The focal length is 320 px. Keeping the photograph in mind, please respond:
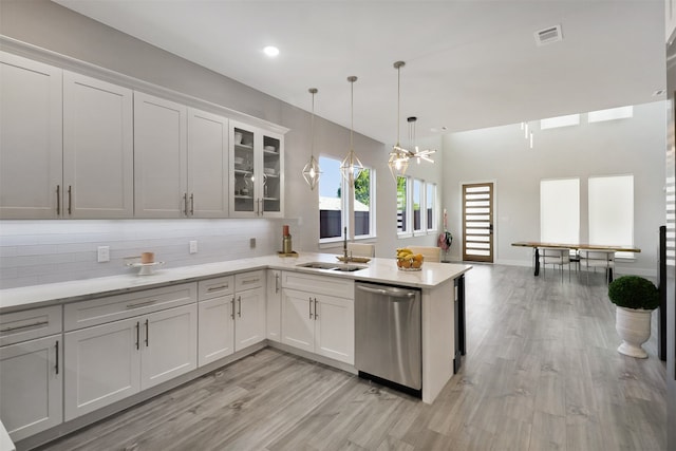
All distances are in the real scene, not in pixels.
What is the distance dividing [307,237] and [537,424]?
333cm

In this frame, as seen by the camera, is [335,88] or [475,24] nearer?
[475,24]

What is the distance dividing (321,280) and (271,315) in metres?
0.75

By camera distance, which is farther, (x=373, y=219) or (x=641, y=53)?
(x=373, y=219)

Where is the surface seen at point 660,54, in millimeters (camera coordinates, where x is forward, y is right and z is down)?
(3086, 3123, -1656)

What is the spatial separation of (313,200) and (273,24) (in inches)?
98.7

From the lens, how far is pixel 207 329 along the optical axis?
8.97 ft

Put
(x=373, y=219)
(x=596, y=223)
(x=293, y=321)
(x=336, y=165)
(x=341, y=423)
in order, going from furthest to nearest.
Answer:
(x=596, y=223), (x=373, y=219), (x=336, y=165), (x=293, y=321), (x=341, y=423)

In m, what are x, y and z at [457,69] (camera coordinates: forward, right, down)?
(3.44, 1.29, -1.69)

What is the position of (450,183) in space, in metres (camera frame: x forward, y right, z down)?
(9.75, 3.44, -1.29)

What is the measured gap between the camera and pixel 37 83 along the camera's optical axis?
6.72 ft

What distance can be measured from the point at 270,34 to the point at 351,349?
2801 millimetres

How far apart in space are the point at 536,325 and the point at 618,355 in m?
0.90

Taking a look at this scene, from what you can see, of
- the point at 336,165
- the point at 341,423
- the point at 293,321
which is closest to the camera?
the point at 341,423

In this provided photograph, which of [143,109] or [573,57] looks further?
[573,57]

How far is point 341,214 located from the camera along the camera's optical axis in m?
5.56

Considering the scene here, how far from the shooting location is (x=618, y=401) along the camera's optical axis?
7.69ft

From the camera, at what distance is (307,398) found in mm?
2422

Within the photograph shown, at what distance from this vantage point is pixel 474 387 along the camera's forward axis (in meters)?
2.58

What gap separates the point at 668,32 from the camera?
1343 mm

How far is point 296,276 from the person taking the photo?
3.04m

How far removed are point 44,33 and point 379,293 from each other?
3131 mm

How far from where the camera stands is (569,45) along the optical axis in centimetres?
297
